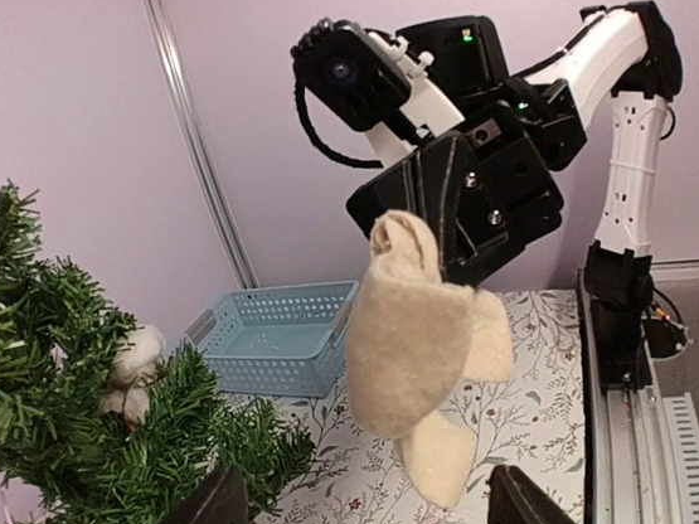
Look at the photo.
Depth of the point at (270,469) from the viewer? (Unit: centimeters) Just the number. 22.7
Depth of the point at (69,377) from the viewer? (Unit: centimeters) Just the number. 15.8
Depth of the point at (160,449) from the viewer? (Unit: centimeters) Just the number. 23.0
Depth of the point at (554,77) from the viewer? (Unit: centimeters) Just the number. 30.7
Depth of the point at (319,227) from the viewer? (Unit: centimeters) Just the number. 89.1
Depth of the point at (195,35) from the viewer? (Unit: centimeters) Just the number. 78.3
